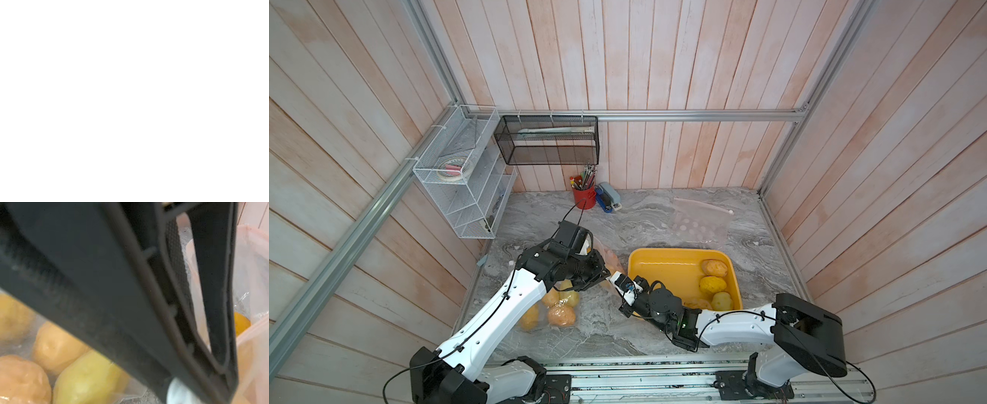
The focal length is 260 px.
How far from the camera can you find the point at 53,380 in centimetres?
29.4

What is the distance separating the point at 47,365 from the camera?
0.979 feet

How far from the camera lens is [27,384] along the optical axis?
26.6 cm

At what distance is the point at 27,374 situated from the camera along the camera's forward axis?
270mm

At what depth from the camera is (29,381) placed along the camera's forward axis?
268mm
